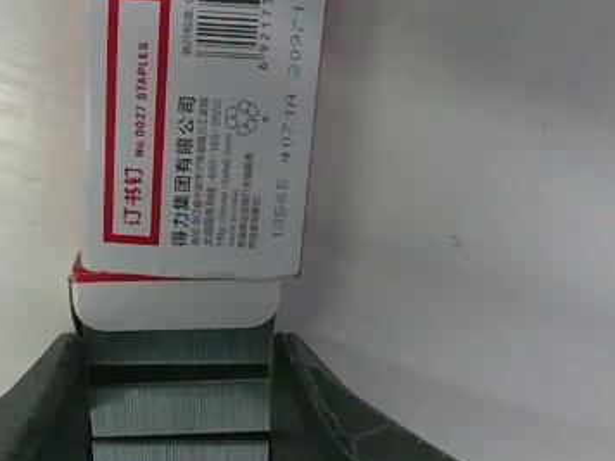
How far is the point at (x=507, y=190) from me, looking through this camera, in metres? Round it. Number only.

0.15

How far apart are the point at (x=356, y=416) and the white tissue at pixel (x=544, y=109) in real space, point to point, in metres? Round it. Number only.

white tissue not found

Where in the image do you see a red-and-white staple box, and how far from the camera (in metres)?

(x=208, y=71), 0.12 m

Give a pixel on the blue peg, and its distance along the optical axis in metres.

no blue peg in view

